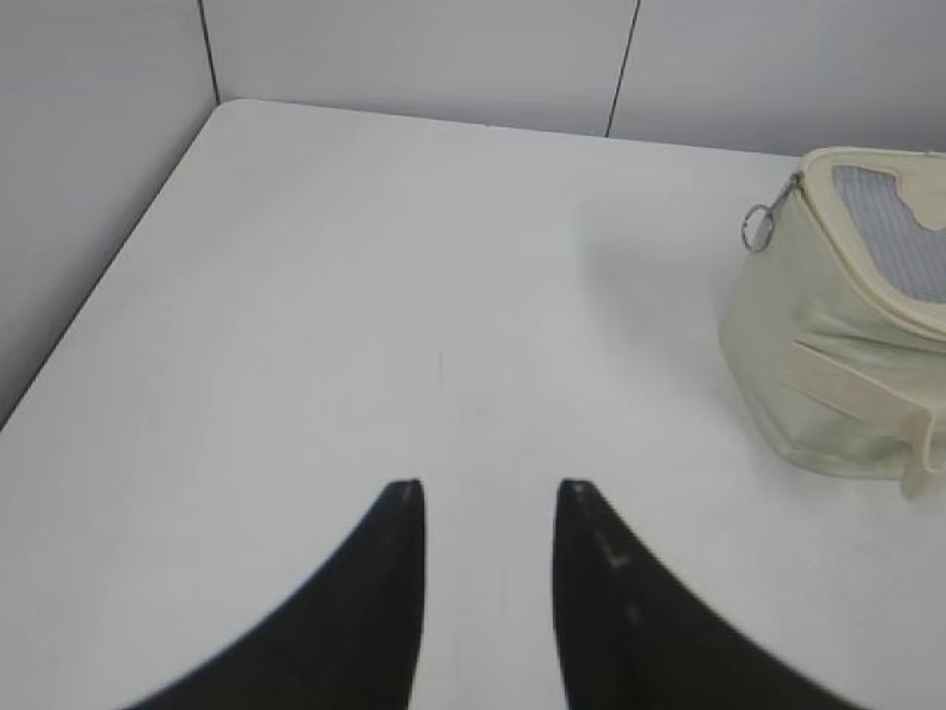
my fingertips and the bag near (828, 357): how far apart? Roughly is fine. Roughly 319 mm.
